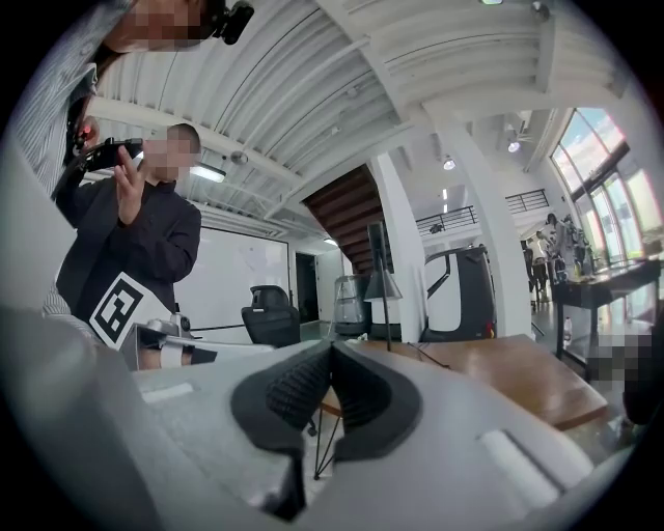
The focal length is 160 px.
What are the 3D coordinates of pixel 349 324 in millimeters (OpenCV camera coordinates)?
(280, 1004, 2576)

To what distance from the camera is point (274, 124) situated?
1.362m

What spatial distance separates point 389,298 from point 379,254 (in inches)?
5.73

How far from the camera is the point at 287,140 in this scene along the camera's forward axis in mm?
1614

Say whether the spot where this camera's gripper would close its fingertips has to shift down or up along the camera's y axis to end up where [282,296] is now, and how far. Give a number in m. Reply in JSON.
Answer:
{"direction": "down", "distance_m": 0.159}

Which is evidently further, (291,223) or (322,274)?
(322,274)

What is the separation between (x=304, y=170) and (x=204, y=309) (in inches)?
88.39

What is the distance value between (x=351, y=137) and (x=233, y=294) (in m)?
2.242

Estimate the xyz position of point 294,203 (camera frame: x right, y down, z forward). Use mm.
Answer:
(-677, -1086, 2592)

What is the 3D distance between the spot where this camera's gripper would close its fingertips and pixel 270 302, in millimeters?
1008

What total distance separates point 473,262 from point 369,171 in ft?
6.116

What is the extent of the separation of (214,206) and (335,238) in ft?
8.604

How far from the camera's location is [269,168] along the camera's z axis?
1.867 metres

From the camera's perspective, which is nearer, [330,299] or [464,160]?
[464,160]

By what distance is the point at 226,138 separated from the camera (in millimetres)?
1345

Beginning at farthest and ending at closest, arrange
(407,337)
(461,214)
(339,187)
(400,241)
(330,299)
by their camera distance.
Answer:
(461,214) → (330,299) → (339,187) → (400,241) → (407,337)

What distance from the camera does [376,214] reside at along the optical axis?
262.1 centimetres

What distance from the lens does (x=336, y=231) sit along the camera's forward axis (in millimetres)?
3116

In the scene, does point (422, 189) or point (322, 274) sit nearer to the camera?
point (322, 274)

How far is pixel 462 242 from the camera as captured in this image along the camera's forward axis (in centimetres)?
506.3

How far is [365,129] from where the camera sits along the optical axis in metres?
1.532

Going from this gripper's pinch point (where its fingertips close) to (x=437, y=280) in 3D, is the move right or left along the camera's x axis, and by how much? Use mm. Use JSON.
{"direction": "right", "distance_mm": 1086}

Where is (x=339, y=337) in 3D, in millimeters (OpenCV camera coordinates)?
(120, 1231, 2529)

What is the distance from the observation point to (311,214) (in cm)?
281.4

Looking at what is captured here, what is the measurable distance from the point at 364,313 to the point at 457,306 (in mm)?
1472

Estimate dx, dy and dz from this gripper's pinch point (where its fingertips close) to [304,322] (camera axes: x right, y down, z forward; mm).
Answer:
(-781, 1523, 4074)

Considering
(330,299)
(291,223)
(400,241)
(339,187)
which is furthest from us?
(330,299)
